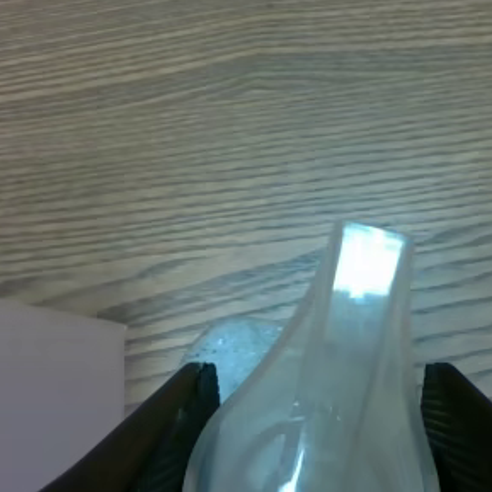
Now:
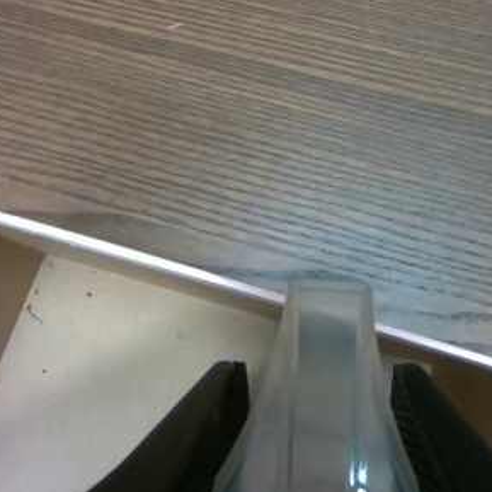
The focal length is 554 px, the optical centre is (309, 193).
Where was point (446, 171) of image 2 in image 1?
[106, 145]
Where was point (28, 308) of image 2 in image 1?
out of view
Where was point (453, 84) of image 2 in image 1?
[97, 64]
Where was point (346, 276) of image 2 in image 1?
[30, 278]
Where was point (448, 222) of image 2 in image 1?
[117, 190]
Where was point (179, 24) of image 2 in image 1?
out of view
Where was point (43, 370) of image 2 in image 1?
out of view
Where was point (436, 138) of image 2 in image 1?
[90, 119]
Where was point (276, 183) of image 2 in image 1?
out of view
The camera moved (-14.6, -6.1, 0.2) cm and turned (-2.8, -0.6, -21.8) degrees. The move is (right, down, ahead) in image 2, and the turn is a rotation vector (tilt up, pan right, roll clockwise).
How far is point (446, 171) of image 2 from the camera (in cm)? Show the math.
Match in image 1: (106, 145)
Lens distortion: small
Without the rotation = (106, 145) rotated by (2.8, 0.6, 21.8) degrees = (148, 47)
Parallax in x = 148 - 446 = -298 px
Pixels from centre = 148 - 309 = -161 px
Depth = (focal length × move right - pixels from centre × move ahead) / parallax = (554 × (-14.6) - (-161) × 0.2) / (-298) = (-8088.4 - (-32.2)) / (-298) = -8056.2 / (-298) = 27.0 cm
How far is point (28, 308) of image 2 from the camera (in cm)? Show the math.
Match in image 1: out of view, so can't triangulate
Estimated depth ≈ 24.2 cm
